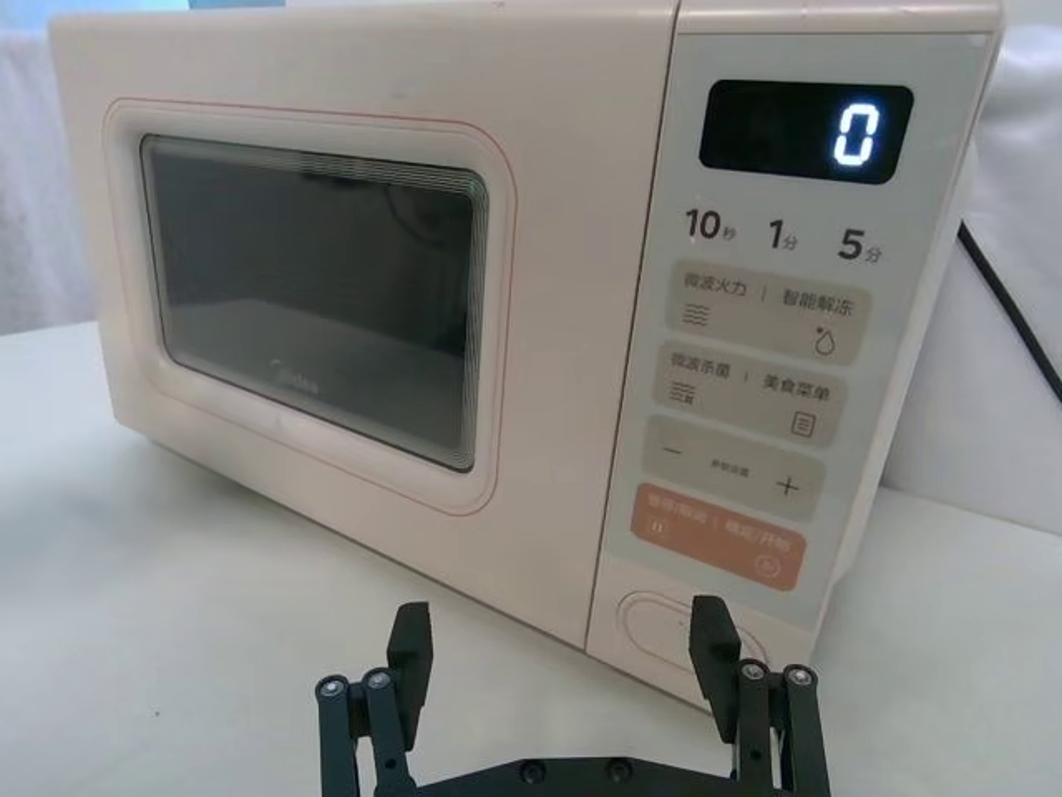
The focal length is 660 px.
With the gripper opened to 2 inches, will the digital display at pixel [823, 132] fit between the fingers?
Yes
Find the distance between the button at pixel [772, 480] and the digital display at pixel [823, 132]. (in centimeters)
Around 11 centimeters
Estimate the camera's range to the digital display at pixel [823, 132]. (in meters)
Around 0.18 meters
